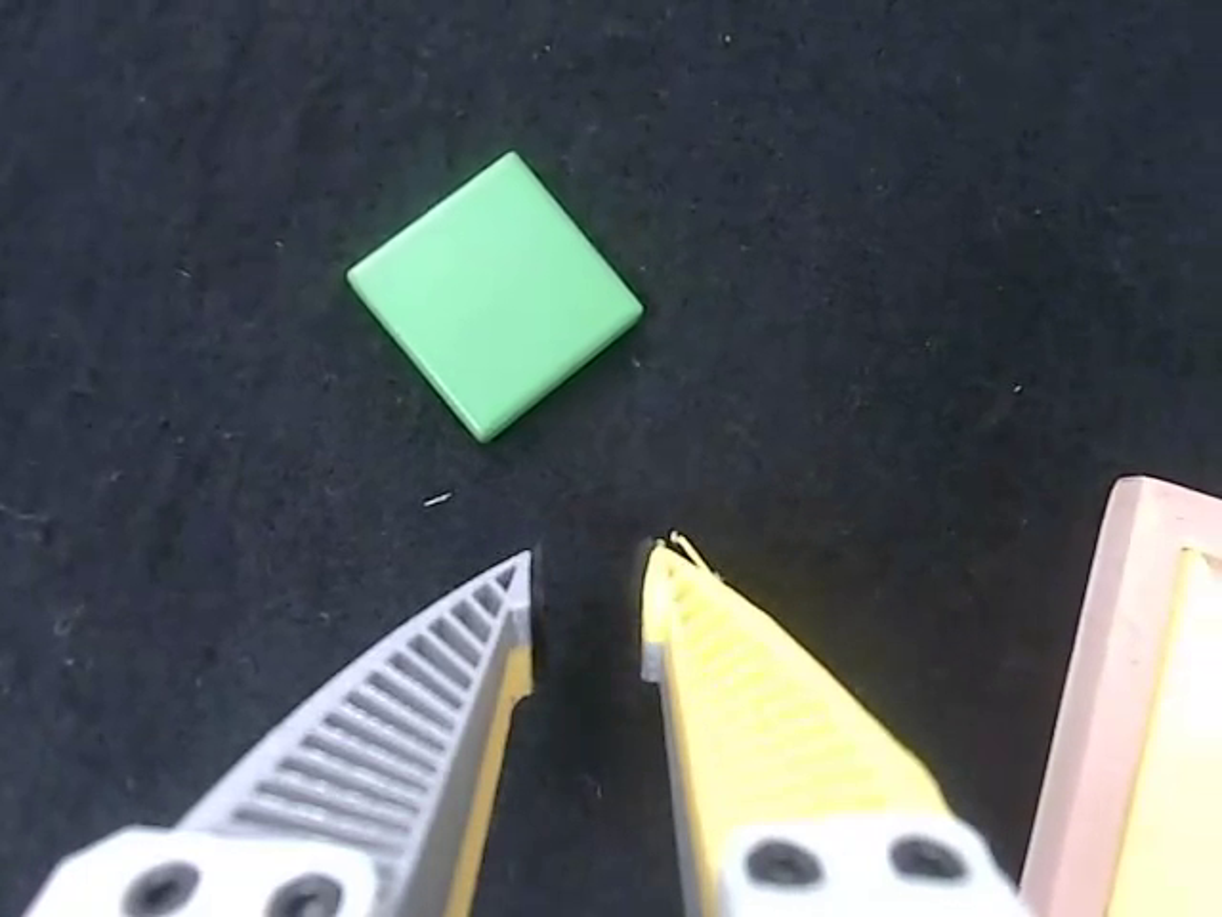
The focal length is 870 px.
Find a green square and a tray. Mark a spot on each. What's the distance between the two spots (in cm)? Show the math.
Green square: pixel (499, 291), depth: about 14.2 cm
Tray: pixel (1146, 709), depth: about 14.9 cm
Gap in the image plane: about 13.1 cm
Depth gap = 14.9 - 14.2 = 0.7 cm
Distance = sqrt(gap in the image plane^2 + depth gap^2) = sqrt(13.1^2 + 0.7^2) = 13.1 cm
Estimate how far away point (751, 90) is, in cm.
15.7
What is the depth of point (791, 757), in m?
0.09
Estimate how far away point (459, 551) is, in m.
0.14
